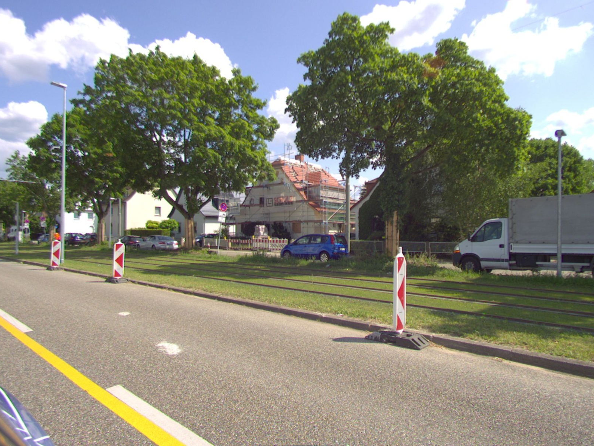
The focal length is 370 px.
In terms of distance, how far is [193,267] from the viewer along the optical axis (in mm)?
17463

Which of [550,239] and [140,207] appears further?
[140,207]

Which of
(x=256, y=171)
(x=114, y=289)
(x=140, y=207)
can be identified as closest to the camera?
(x=114, y=289)

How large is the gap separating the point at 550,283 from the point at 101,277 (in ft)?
46.9

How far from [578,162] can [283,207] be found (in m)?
31.0

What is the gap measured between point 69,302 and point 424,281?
982cm

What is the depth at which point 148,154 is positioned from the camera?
30147 millimetres

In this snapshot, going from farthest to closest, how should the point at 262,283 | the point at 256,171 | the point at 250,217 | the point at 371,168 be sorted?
the point at 250,217
the point at 256,171
the point at 371,168
the point at 262,283

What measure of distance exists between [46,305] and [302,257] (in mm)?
13318

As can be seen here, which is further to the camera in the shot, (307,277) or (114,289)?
(307,277)

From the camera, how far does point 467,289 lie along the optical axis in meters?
9.86

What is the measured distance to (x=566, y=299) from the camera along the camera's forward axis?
836 cm

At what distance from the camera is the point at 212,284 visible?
11221 millimetres

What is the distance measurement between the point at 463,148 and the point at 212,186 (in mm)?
18964

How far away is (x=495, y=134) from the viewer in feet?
44.0

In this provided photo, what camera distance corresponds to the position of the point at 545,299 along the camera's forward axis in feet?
27.9

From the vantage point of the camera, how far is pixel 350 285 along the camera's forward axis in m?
10.9

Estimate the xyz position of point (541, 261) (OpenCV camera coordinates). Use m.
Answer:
(8.30, 1.28, 12.41)

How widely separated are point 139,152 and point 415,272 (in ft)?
64.8

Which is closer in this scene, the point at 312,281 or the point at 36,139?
the point at 312,281

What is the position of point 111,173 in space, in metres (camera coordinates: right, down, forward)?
(-18.21, -4.73, 36.82)

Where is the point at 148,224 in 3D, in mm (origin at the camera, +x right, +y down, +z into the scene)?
(-20311, 205, 51268)

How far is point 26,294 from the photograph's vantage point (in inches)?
355
